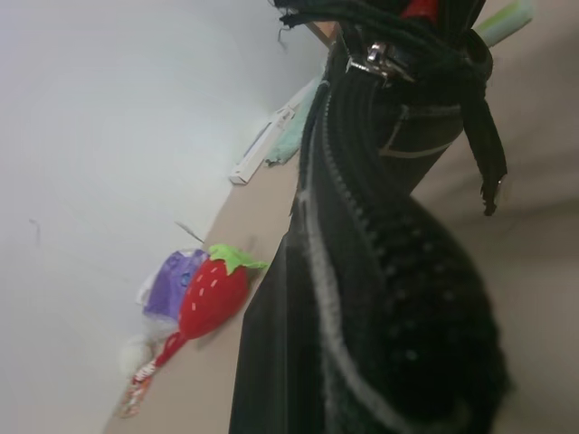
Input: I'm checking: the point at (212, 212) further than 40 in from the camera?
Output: no
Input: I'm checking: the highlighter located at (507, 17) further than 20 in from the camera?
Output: no
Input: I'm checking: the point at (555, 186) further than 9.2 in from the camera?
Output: no
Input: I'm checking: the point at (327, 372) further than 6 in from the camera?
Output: no
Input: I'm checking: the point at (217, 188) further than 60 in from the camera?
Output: no
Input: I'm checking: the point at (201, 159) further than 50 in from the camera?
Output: no
